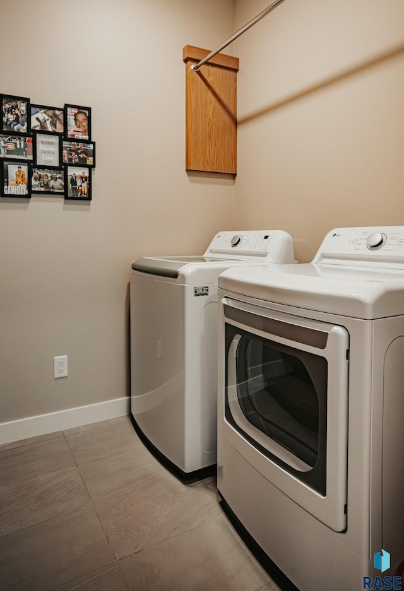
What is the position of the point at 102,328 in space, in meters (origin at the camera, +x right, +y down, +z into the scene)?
(-0.55, 0.18, 2.22)

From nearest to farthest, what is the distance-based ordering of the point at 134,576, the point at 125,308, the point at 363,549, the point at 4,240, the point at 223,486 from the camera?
the point at 363,549 < the point at 134,576 < the point at 223,486 < the point at 4,240 < the point at 125,308

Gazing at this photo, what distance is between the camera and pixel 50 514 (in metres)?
1.48

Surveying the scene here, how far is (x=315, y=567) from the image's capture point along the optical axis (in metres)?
1.01

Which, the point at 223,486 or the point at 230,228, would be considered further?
the point at 230,228

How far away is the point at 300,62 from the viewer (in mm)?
1994

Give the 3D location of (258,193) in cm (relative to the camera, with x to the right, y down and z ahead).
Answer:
(33, -60, 236)

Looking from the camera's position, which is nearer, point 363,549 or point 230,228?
point 363,549

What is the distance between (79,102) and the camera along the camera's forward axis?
6.71 ft

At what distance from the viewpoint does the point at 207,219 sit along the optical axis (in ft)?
8.18

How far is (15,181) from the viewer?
75.6 inches

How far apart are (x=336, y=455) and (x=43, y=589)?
93 cm

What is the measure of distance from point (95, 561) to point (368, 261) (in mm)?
1381

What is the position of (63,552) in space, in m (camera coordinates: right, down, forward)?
(-0.45, 0.83, 1.29)

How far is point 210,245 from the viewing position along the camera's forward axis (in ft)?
7.86

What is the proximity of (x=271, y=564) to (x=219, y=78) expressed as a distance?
8.04 ft

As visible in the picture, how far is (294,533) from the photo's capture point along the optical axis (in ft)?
3.51

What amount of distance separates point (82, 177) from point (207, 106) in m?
0.89

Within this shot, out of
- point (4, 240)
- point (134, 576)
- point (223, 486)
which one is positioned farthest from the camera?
point (4, 240)

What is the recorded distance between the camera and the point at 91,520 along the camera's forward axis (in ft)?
4.75

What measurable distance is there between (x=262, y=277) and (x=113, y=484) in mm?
1114

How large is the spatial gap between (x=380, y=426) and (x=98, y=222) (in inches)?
67.6

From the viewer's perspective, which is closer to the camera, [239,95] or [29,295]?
[29,295]
